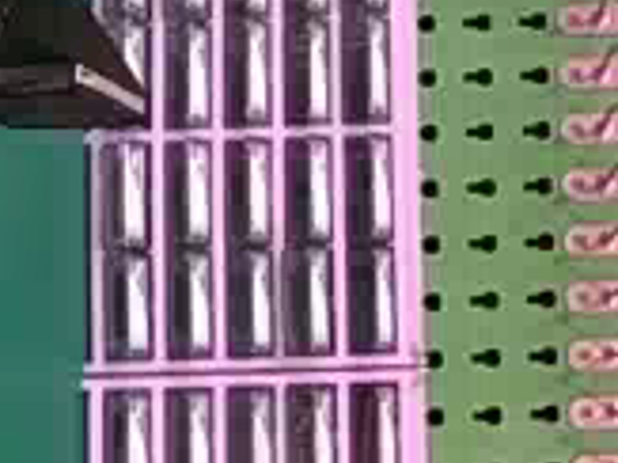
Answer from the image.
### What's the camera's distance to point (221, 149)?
The camera is separated from point (221, 149) by 60.3 cm.

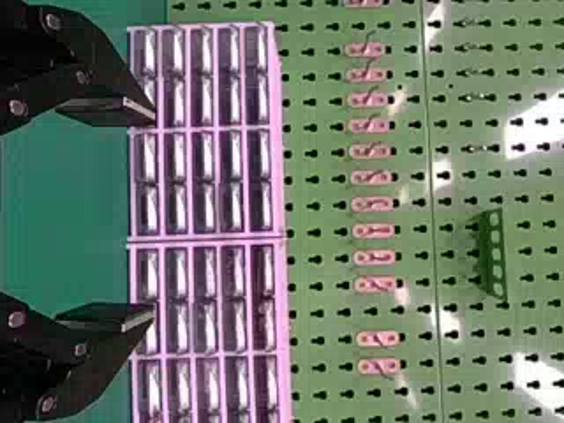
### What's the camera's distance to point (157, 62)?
The camera is separated from point (157, 62) by 58.8 cm.

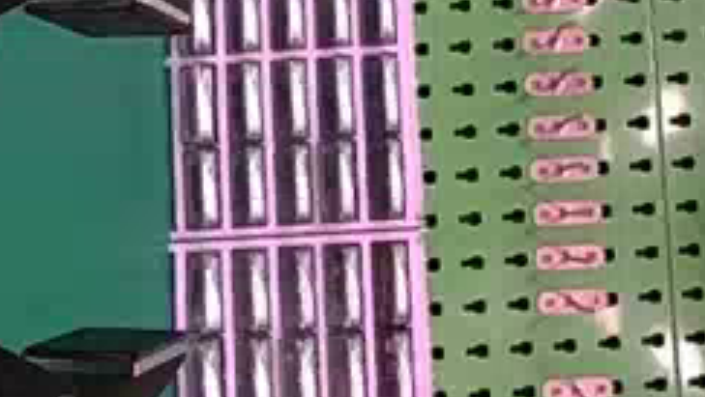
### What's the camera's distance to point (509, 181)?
The camera is separated from point (509, 181) by 69.6 cm.

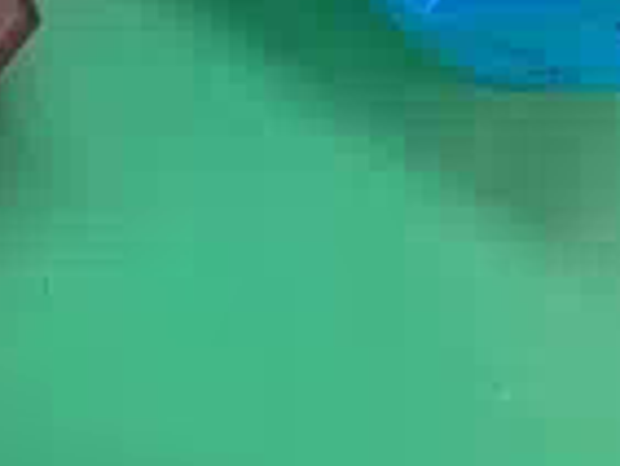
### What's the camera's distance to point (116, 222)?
The camera is separated from point (116, 222) by 21.5 cm.

